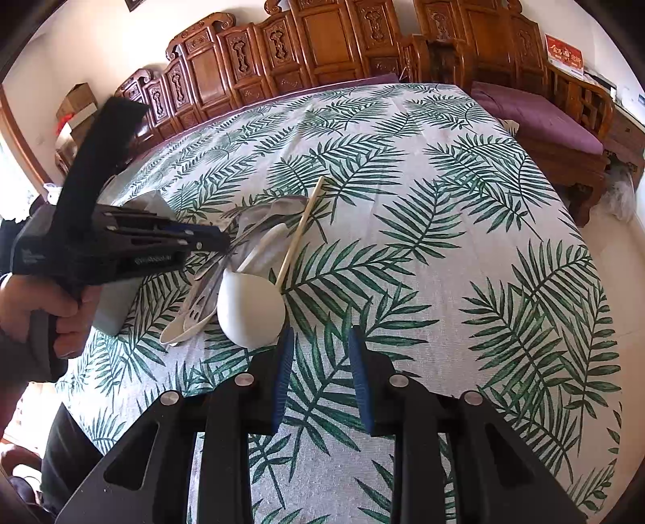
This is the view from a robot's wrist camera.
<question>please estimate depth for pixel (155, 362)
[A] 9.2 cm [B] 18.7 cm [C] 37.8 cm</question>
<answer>[B]</answer>
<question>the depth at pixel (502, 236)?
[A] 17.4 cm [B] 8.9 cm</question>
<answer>[A]</answer>
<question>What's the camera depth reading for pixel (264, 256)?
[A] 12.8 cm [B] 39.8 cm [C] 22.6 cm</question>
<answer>[C]</answer>
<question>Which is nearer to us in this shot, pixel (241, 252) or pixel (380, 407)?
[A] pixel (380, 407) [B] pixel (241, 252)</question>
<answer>[A]</answer>
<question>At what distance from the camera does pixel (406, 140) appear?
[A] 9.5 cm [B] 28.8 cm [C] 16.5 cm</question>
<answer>[B]</answer>
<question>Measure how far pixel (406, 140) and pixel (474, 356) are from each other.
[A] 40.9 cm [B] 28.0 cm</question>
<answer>[B]</answer>
